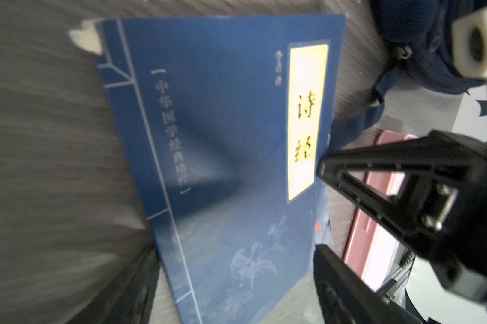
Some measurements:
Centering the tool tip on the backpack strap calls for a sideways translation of 0.097 m right.
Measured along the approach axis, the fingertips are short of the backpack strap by 0.094 m.
